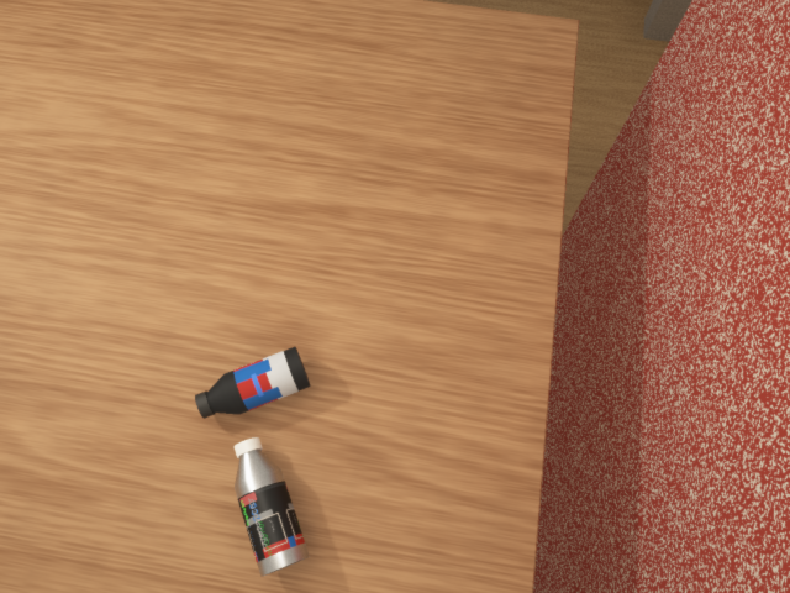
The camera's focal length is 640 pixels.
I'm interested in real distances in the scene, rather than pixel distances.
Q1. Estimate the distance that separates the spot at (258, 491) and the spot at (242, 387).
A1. 11.9 cm

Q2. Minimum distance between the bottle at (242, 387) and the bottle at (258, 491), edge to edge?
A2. 3.6 cm

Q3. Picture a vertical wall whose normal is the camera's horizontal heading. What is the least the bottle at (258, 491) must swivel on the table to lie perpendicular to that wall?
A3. 22°

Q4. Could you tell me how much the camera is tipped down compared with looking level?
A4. 69°

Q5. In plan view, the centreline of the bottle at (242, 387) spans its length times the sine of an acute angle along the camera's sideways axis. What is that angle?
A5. 68°

